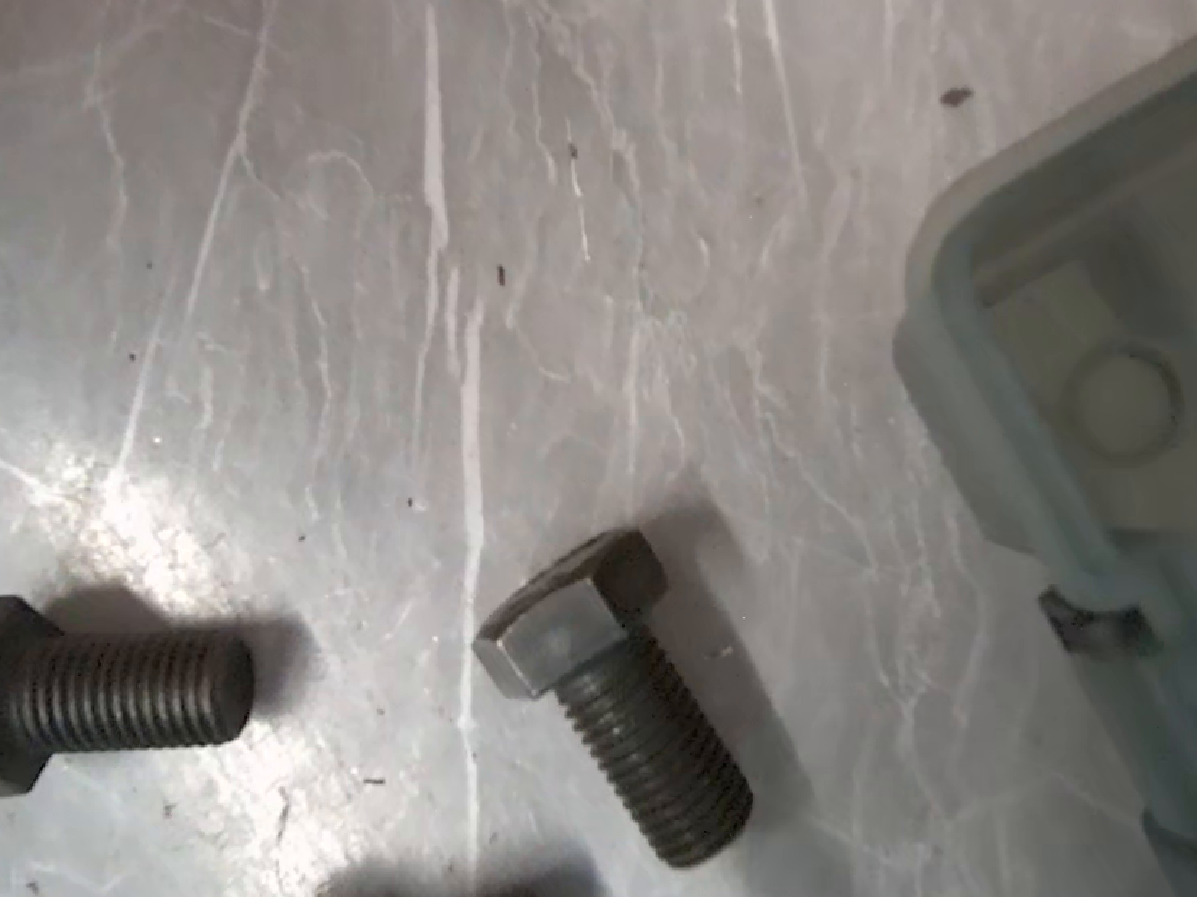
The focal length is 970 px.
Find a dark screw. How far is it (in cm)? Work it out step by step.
Position in the image: (561, 642)
Edge pixels: (545, 572), (726, 844)
Size in the image = sqrt((726 - 545)^2 + (844 - 572)^2) = 327 px
Actual size ≈ 4.1 cm
Distance = focal length * actual size / size in the image = 970 * 4.1 / 327 = 12.2 cm
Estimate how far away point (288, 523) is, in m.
0.147
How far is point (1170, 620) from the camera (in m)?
0.086
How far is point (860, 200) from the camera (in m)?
0.136
